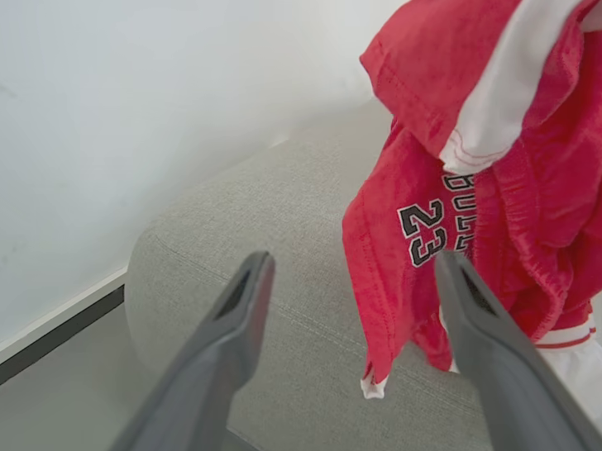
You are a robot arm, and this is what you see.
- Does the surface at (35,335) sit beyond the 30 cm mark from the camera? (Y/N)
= Y
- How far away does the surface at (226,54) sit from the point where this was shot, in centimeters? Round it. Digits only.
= 80
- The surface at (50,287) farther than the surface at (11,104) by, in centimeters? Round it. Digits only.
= 14
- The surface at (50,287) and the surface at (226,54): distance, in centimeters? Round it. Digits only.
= 52
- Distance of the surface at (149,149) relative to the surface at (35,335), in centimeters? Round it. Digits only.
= 36
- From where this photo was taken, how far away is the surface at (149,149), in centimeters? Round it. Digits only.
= 74
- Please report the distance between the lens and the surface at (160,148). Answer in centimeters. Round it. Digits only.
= 76
